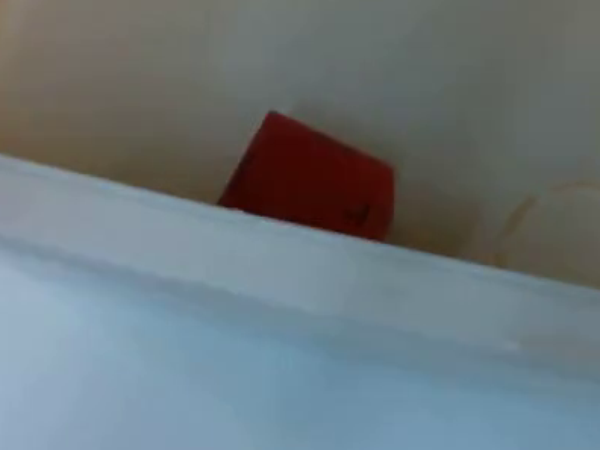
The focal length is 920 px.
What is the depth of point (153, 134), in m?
0.38
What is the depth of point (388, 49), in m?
0.39
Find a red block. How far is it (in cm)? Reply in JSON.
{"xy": [297, 176], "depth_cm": 31.4}
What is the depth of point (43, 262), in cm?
36.5
